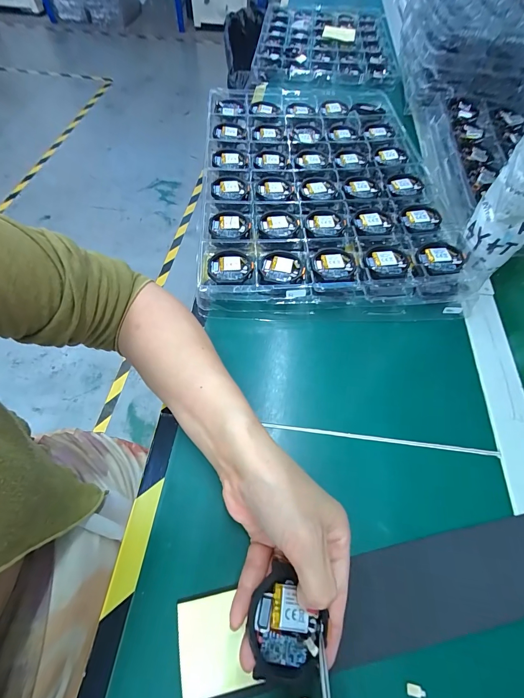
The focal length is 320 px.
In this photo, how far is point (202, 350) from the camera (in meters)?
0.260

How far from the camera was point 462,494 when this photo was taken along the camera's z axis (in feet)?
0.844

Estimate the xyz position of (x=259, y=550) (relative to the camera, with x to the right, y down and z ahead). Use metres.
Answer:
(-0.002, 0.134, 0.212)

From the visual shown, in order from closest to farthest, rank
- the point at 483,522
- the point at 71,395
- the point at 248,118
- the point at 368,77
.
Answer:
the point at 483,522, the point at 248,118, the point at 368,77, the point at 71,395

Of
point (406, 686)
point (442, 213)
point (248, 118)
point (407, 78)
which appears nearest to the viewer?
point (406, 686)

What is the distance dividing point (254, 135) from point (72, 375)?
102.9 cm

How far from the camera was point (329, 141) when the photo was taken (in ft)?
1.597

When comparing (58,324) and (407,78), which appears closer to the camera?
(58,324)

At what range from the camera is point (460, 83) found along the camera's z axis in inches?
20.64

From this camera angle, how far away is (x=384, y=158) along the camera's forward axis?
1.554ft

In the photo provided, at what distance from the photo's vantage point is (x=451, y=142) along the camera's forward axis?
47.5cm

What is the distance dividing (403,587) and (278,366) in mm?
195

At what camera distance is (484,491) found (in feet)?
0.853

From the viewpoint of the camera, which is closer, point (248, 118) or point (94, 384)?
point (248, 118)

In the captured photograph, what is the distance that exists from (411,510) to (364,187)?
39.0 cm

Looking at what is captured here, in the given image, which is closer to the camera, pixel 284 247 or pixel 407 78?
pixel 284 247

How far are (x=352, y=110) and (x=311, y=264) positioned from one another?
0.367 metres

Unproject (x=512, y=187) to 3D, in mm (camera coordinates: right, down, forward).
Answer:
(236, -153, 300)

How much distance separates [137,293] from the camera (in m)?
0.283

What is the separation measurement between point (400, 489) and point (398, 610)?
0.080 m

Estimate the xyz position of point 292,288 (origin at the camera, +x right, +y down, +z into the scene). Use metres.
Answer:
(0.031, -0.061, 0.321)

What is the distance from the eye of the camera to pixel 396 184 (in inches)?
16.92

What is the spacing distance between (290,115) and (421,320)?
0.423m
